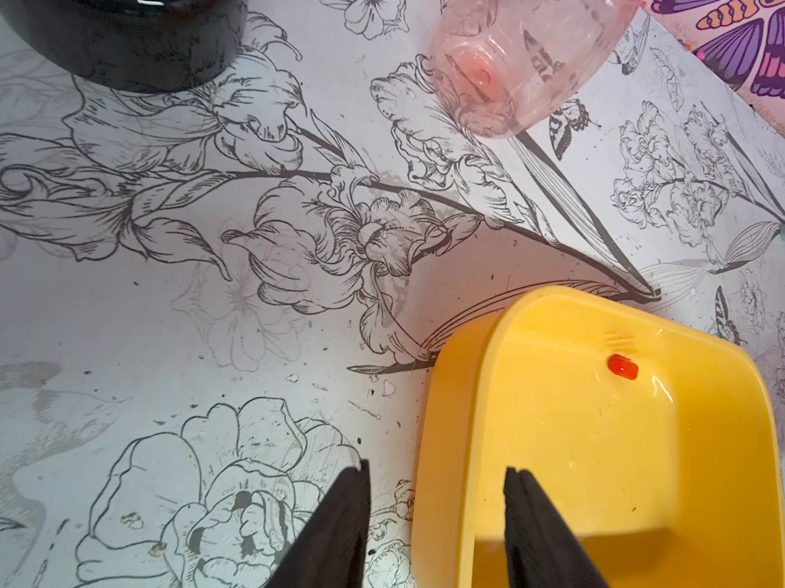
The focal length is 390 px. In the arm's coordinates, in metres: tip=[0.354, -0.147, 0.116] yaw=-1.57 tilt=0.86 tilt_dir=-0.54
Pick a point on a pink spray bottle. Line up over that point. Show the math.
Pink spray bottle: pixel (537, 18)
Where the gripper would land: (326, 435)
Gap right in the picture ≈ 0.065 m
Gap up in the picture ≈ 0.179 m
Picture right, in the arm's axes = (cos(yaw), sin(yaw)) = (cos(-1.57), sin(-1.57)) = (0.001, -1.000)
Picture up, in the arm's axes = (-sin(yaw), cos(yaw)) = (1.000, 0.001)
Move = gap right × picture right + gap up × picture up = 0.065 × (0.001, -1.000) + 0.179 × (1.000, 0.001) = (0.179, -0.065) m
Goal = tip + move = (0.354, -0.147) + (0.179, -0.065) = (0.533, -0.212) m
Length of the move = √(0.179² + (-0.065)²) = 0.190 m
Lined up before moving (within 0.02 m)? 0.190 ≥ 0.02, so no
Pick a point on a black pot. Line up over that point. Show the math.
Black pot: pixel (142, 30)
Where the gripper would land: (326, 435)
Gap right in the picture ≈ -0.085 m
Gap up in the picture ≈ 0.137 m
Picture right, in the arm's axes = (cos(yaw), sin(yaw)) = (cos(-1.57), sin(-1.57)) = (0.001, -1.000)
Picture up, in the arm's axes = (-sin(yaw), cos(yaw)) = (1.000, 0.001)
Move = gap right × picture right + gap up × picture up = -0.085 × (0.001, -1.000) + 0.137 × (1.000, 0.001) = (0.137, 0.085) m
Goal = tip + move = (0.354, -0.147) + (0.137, 0.085) = (0.491, -0.062) m
Length of the move = √(0.137² + 0.085²) = 0.161 m
Lined up before moving (within 0.02 m)? 0.161 ≥ 0.02, so no
